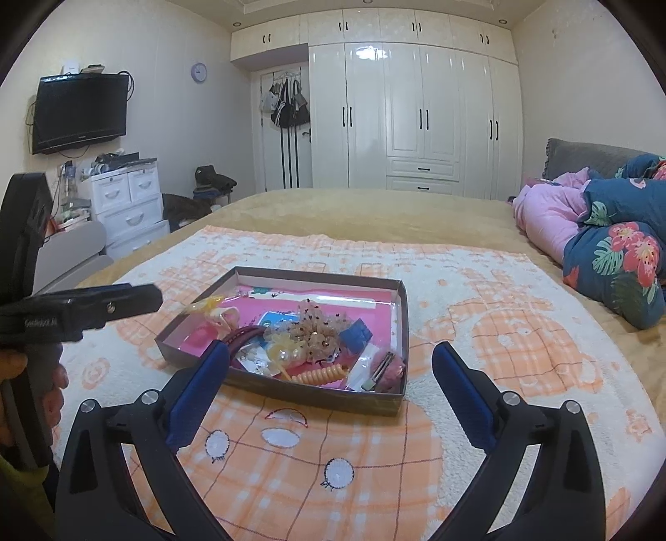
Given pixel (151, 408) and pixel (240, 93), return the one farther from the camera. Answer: Pixel (240, 93).
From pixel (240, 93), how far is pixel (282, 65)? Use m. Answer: Approx. 0.69 m.
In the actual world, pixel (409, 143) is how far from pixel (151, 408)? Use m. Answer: Approx. 2.79 m.
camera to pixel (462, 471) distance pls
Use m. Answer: Approx. 0.15 m.
